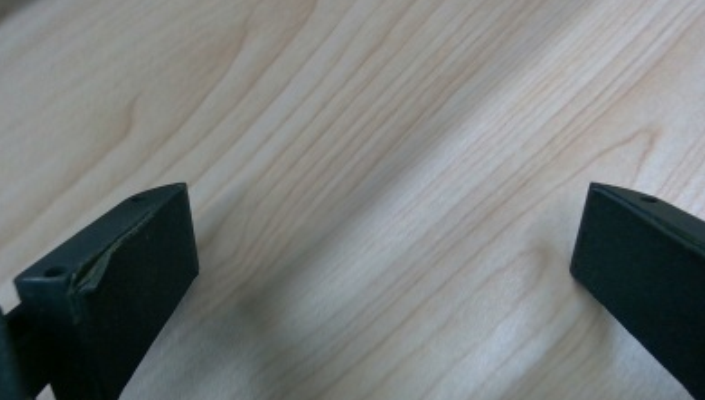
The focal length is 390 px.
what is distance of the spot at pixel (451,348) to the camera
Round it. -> Depth: 0.12 m.
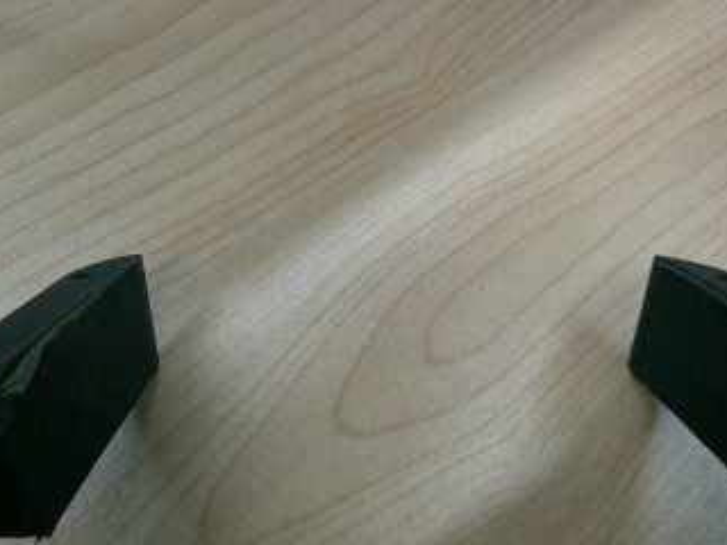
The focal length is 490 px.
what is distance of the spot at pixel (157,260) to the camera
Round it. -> Depth: 0.14 m.
